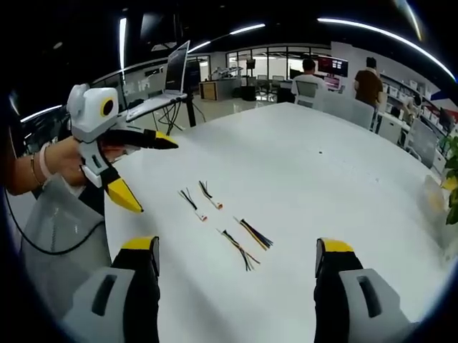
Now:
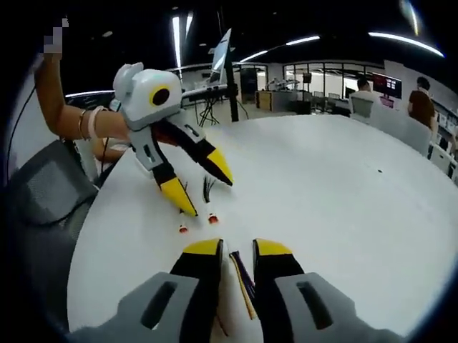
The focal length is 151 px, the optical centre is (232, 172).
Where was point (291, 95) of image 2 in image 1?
[235, 82]
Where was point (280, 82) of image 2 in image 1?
[224, 71]
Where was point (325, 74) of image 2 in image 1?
[269, 57]
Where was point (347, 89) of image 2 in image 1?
[292, 71]
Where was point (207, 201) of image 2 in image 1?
[210, 196]
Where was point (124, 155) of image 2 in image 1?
hidden
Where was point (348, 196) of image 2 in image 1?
[296, 175]
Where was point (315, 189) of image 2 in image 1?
[274, 174]
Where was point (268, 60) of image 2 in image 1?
[210, 50]
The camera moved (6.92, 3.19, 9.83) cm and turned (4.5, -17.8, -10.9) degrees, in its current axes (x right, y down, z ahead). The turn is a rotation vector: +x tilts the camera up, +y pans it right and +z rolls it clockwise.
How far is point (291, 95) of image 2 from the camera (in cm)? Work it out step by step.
In image 1: (235, 82)
Lens distortion: too large to triangulate
Depth ≈ 424.9 cm
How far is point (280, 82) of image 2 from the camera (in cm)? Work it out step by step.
In image 1: (224, 71)
Lens distortion: too large to triangulate
Depth ≈ 429.4 cm
